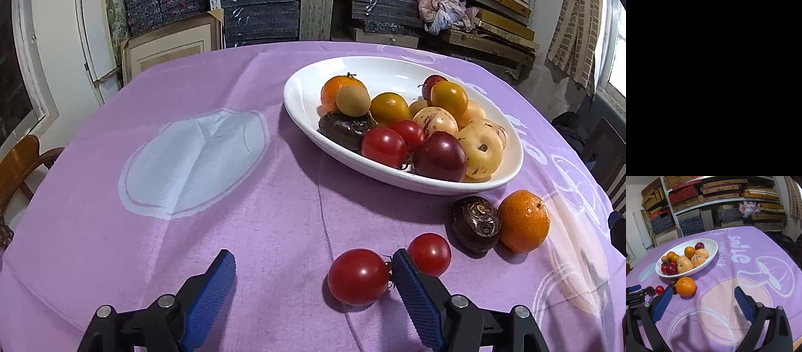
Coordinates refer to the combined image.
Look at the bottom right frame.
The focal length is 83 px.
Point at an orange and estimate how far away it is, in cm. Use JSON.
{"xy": [685, 286], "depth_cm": 17.4}
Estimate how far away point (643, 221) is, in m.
1.145
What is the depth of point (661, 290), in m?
0.209
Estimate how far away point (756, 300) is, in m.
0.135
